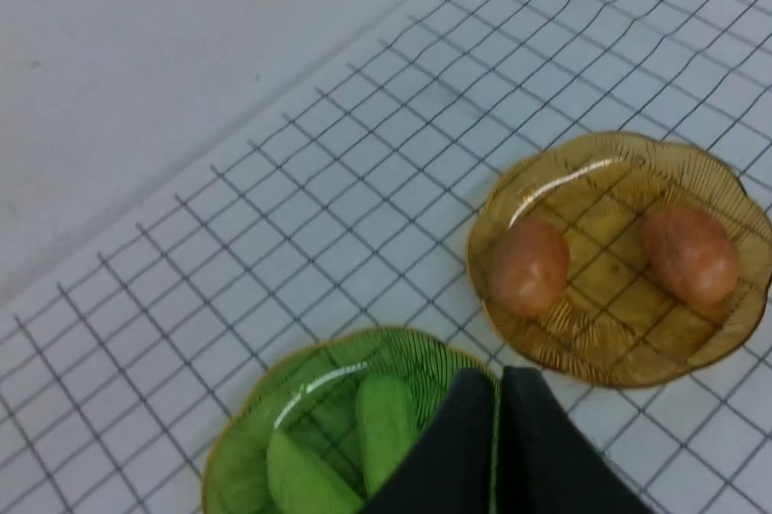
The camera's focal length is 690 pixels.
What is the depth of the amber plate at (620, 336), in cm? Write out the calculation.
Actual span: about 24.8 cm
Opposite edges: (477, 220), (766, 297)
Apparent span = sqrt((766 - 477)^2 + (297 - 220)^2) = 299 px
Depth = focal length * actual span / apparent span = 690 * 24.8 / 299 = 57.2 cm
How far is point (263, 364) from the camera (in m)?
0.615
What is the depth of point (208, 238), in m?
0.698
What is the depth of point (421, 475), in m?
0.081
